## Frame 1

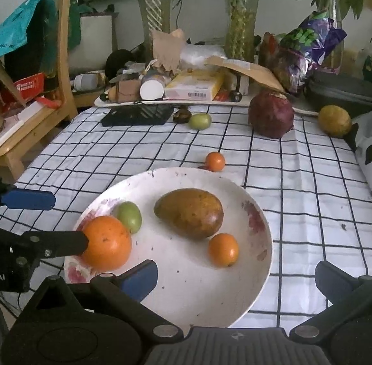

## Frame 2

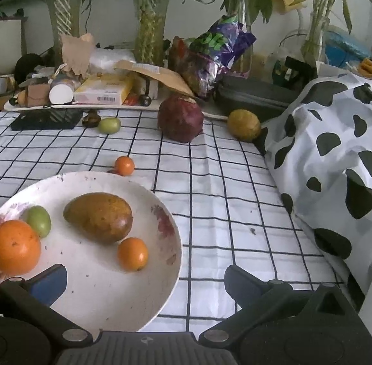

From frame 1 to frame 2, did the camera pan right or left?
Right.
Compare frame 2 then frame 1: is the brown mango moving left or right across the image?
Right.
